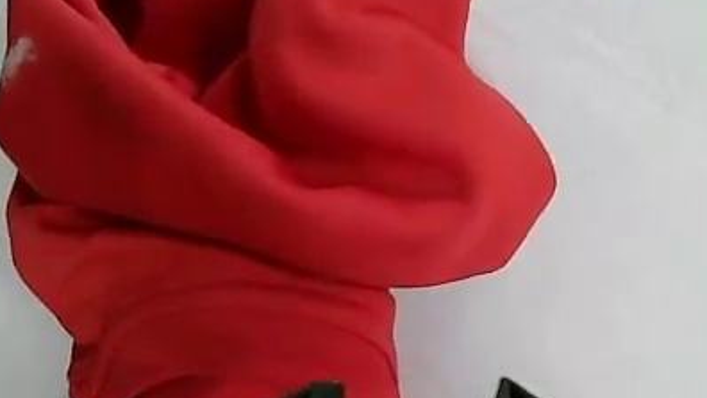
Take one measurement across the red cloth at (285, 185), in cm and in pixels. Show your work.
Real size: about 15.1 cm
Edge pixels: (15, 260), (523, 121)
Size in pixels = sqrt((523 - 15)^2 + (260 - 121)^2) = 527 px
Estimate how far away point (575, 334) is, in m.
0.242
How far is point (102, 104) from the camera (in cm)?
19.8
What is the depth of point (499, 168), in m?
0.197
